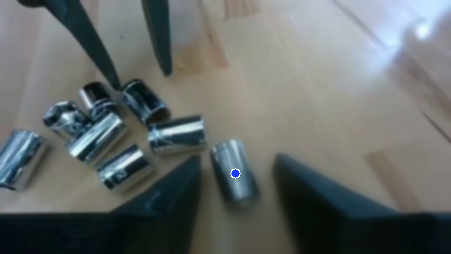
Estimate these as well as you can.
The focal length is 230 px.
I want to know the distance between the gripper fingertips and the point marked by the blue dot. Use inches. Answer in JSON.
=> {"result_in": 0.6}
